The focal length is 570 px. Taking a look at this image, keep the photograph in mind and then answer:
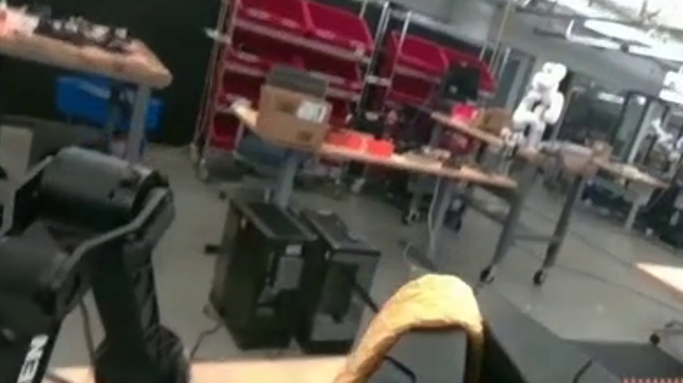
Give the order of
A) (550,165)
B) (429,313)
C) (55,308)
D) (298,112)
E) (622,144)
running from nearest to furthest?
(429,313) < (55,308) < (298,112) < (550,165) < (622,144)

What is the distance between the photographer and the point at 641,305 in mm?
4296

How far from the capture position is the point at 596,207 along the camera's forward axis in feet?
18.894

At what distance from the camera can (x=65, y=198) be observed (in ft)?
1.294

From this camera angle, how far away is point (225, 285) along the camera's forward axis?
8.569 ft

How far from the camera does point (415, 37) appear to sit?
5096mm

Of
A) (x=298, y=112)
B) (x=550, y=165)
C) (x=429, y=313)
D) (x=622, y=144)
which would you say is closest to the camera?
(x=429, y=313)

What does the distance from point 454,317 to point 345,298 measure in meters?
2.498

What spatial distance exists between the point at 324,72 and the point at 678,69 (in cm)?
330.3

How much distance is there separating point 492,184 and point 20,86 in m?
2.956

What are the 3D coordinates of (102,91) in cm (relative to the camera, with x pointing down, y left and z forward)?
(-58.7, 139.8, 355.4)

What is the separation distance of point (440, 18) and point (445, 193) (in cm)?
202.5

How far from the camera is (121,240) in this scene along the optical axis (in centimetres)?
39.8

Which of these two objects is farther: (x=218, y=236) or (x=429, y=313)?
(x=218, y=236)

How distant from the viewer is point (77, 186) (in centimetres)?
39.6

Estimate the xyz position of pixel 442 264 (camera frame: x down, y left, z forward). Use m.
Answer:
(0.523, -0.722, 3.937)

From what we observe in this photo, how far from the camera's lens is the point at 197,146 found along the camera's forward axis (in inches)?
182.43

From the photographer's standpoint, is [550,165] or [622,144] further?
[622,144]

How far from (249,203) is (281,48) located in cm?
217.3

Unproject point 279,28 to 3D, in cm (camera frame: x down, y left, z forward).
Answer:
(-125.0, 46.0, 447.8)

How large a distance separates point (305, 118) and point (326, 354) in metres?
1.187

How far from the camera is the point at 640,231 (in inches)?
206.67

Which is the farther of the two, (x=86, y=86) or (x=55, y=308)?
(x=86, y=86)
